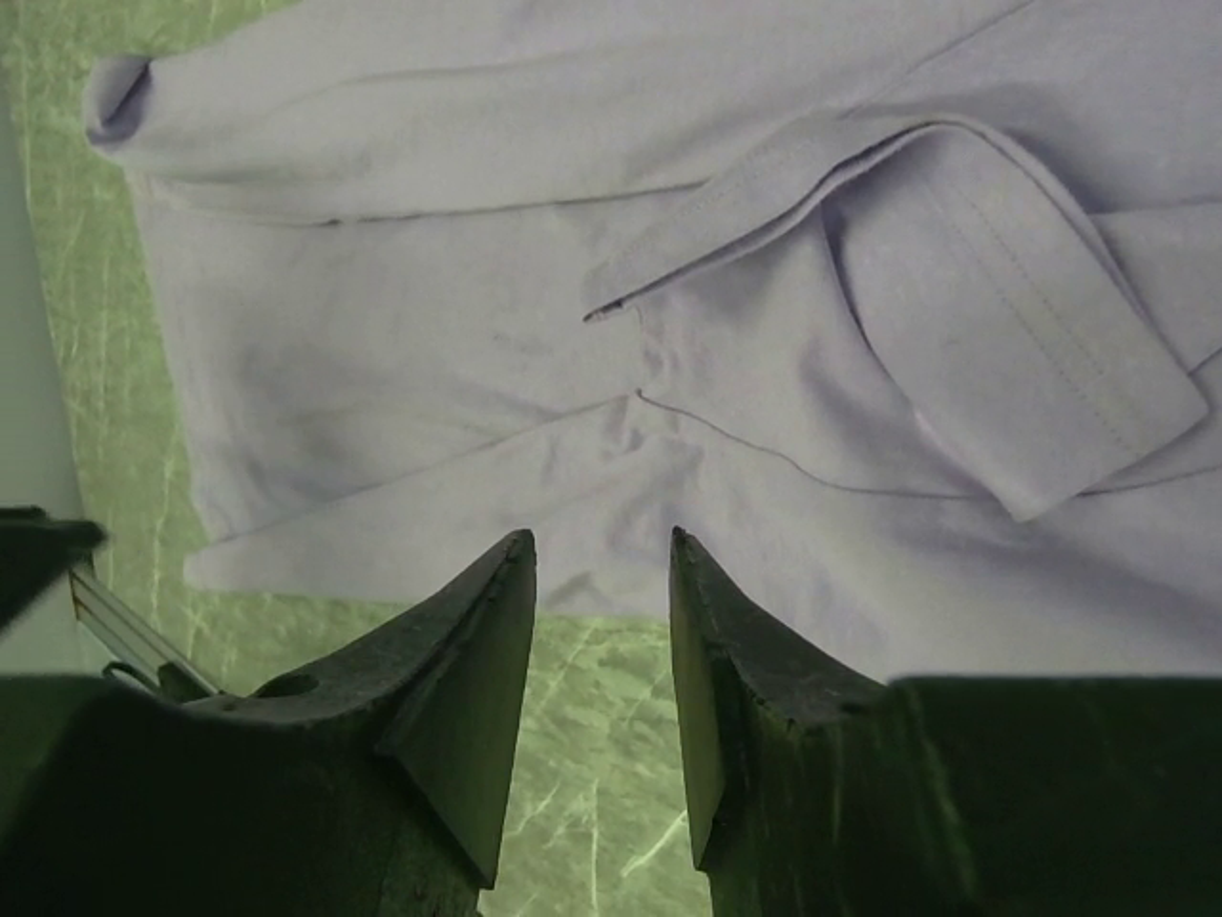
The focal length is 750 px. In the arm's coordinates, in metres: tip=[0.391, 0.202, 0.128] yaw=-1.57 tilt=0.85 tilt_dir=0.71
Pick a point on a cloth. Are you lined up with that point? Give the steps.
Cloth: pixel (888, 247)
Where the gripper would land if it went straight down: (794, 453)
Error right in the picture ≈ 0.022 m
Error up in the picture ≈ 0.058 m
Picture right, in the arm's axes = (cos(yaw), sin(yaw)) = (cos(-1.57), sin(-1.57)) = (0.001, -1.000)
Picture up, in the arm's axes = (-sin(yaw), cos(yaw)) = (1.000, 0.001)
Move = error right × picture right + error up × picture up = 0.022 × (0.001, -1.000) + 0.058 × (1.000, 0.001) = (0.058, -0.022) m
Goal = tip + move = (0.391, 0.202) + (0.058, -0.022) = (0.449, 0.180) m
Length of the move = √(0.058² + (-0.022)²) = 0.062 m
Lined up (within 0.02 m)? 0.062 ≥ 0.02, so no
